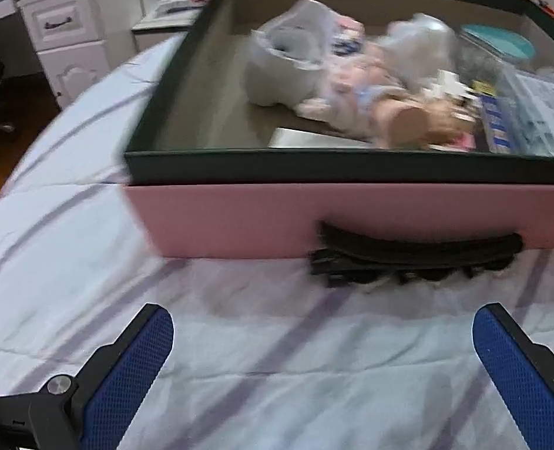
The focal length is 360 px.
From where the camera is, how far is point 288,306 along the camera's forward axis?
0.448 feet

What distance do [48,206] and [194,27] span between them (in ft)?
0.41

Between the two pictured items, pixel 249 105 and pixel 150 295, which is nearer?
pixel 150 295

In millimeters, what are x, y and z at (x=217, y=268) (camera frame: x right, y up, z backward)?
(-25, -18, -148)

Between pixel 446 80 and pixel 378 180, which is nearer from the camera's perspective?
pixel 378 180

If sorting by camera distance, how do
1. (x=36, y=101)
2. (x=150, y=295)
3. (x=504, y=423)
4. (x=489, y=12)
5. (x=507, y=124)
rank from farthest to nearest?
1. (x=36, y=101)
2. (x=489, y=12)
3. (x=507, y=124)
4. (x=150, y=295)
5. (x=504, y=423)

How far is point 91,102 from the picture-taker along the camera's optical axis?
0.753 ft

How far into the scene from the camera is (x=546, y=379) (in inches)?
2.39

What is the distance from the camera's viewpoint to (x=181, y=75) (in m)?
0.16

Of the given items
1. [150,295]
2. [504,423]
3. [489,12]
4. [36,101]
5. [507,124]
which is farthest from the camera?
[36,101]

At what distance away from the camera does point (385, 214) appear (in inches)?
4.80

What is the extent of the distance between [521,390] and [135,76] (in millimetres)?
289

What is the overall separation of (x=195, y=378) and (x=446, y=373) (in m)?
0.09

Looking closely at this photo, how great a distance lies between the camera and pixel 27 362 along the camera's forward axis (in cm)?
12.0

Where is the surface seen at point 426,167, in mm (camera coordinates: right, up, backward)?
(47, 18, -106)

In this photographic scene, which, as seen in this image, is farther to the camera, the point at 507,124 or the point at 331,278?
the point at 507,124

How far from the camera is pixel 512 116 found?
164 mm

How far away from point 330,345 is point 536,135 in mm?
144

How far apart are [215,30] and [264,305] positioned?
0.18 m

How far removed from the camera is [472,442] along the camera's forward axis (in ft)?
0.32

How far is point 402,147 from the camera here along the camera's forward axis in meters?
0.11

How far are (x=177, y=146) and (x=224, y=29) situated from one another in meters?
0.14

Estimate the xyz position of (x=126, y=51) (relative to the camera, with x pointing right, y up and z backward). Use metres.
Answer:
(-0.492, 0.533, -0.982)
